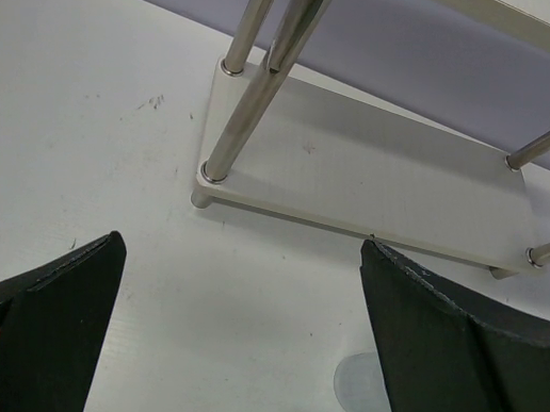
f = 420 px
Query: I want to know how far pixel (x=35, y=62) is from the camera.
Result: ~19.4 inches.
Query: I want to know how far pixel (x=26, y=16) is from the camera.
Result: ~20.2 inches.
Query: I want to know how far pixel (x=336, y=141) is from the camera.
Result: ~21.2 inches.
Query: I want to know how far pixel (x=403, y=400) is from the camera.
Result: ~4.3 inches.
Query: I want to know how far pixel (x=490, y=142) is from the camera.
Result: ~30.4 inches.
